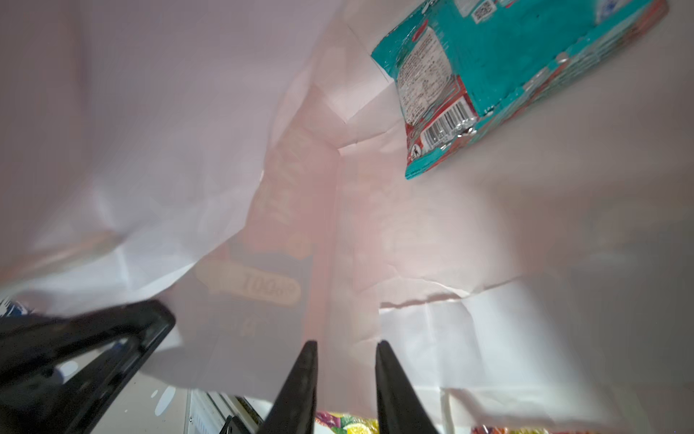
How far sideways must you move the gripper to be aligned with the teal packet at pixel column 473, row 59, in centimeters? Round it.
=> It's 7 centimeters right.
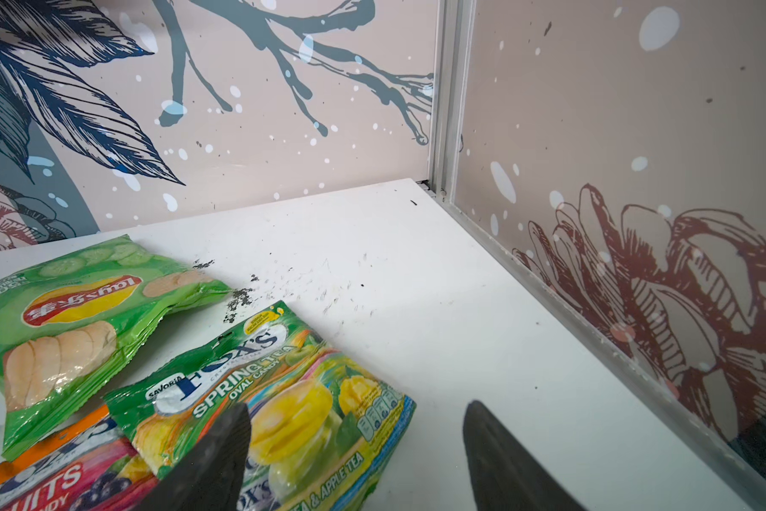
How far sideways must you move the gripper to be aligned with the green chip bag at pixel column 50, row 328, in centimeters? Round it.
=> It's 23 centimeters left.
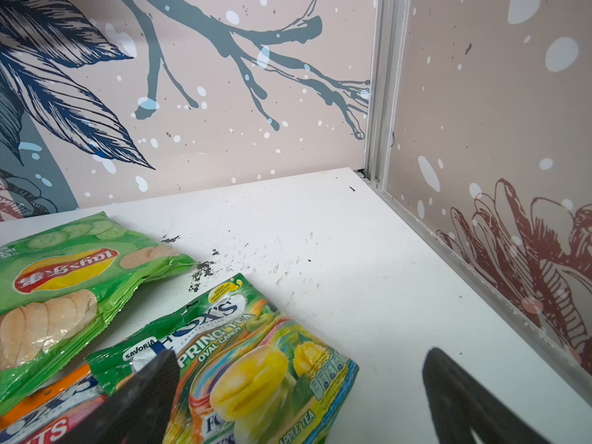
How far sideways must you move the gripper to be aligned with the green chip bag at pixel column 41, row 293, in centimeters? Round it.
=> It's 23 centimeters left.
